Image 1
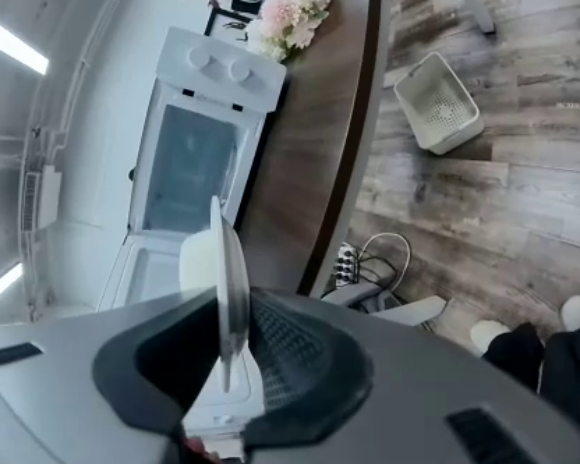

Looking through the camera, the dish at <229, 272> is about 10 cm away.
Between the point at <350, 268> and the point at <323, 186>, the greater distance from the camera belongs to the point at <350, 268>.
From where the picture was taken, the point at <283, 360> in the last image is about 9 cm away.
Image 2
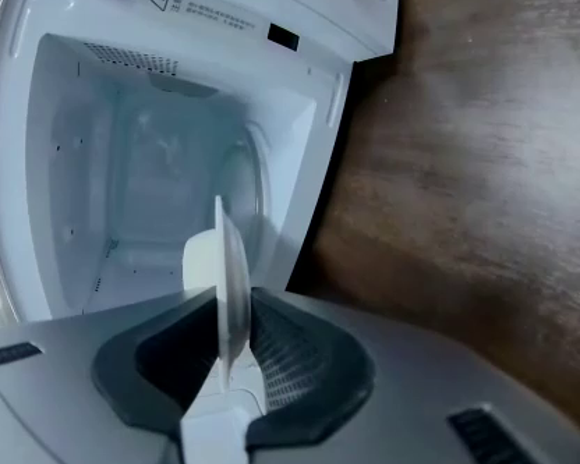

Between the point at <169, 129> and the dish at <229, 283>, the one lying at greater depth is the point at <169, 129>.
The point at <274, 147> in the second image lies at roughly 18 cm from the camera.
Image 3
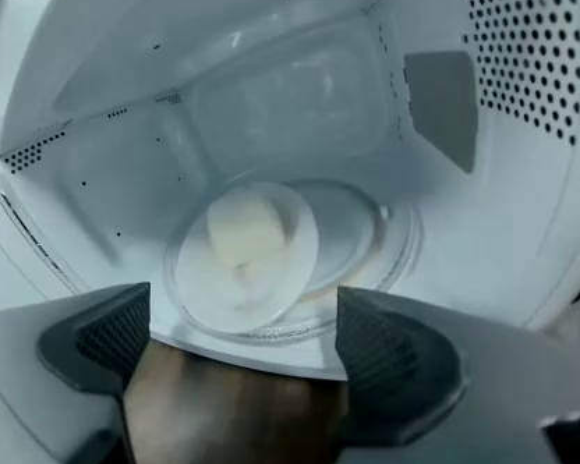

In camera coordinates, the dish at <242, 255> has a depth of 17 cm.
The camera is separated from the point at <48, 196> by 10 cm.
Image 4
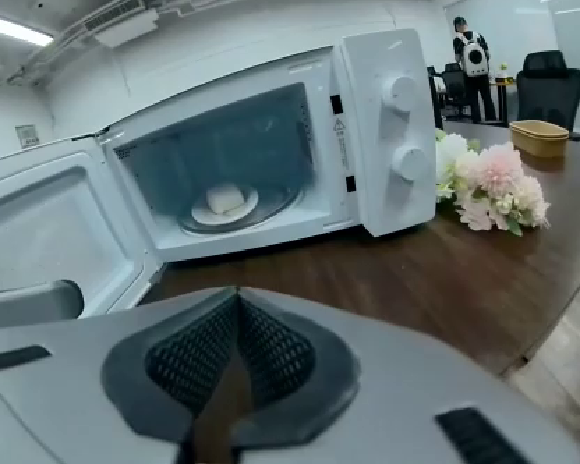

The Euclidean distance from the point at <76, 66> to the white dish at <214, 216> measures 469 cm.
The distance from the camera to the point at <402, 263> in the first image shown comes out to 93 cm.
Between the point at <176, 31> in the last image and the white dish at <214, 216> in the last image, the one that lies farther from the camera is the point at <176, 31> in the last image.
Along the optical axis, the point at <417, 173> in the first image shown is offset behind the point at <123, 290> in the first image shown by 61 cm.
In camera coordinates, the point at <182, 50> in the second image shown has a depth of 8 cm.
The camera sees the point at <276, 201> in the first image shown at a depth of 36 cm.
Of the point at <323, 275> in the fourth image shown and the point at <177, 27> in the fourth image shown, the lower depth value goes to the point at <323, 275> in the fourth image shown.
